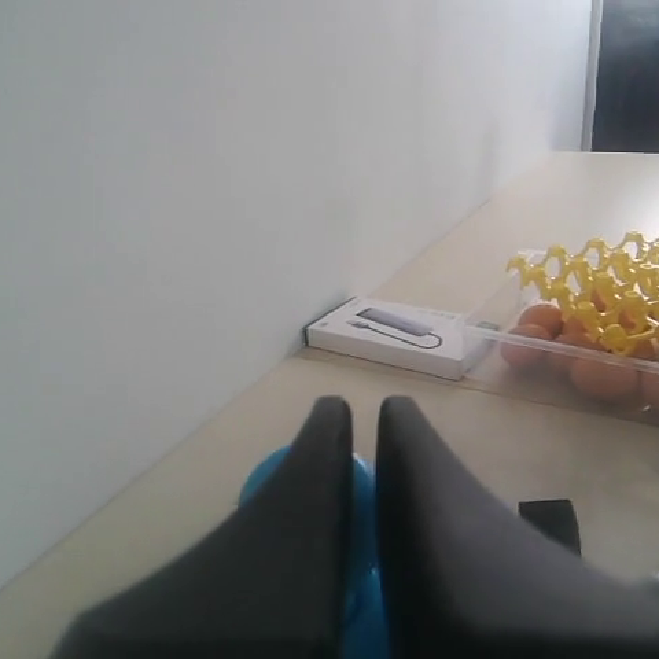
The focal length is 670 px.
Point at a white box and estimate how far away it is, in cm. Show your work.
Location: (419, 339)
Endpoints: (324, 316), (480, 352)
Span in pixels = sqrt((480 - 324)**2 + (352 - 316)**2) = 160 px
Real span ~ 16.2 cm
Distance = focal length * real span / span in pixels = 670 * 16.2 / 160 = 67.8 cm
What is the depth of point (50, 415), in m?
0.42
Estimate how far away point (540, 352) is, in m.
0.58
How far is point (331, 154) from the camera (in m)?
0.65
